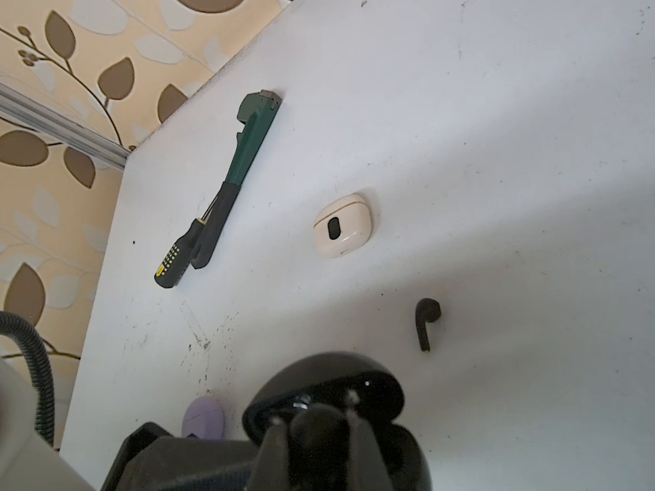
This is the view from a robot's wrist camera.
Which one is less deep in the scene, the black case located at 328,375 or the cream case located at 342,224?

The black case

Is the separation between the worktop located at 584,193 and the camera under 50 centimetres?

Yes

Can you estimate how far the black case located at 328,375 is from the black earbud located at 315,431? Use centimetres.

Approx. 2.3 centimetres

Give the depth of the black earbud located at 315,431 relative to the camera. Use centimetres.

Approx. 8.9 centimetres

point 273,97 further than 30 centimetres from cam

Yes

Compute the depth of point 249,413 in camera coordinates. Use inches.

Approx. 4.5 inches

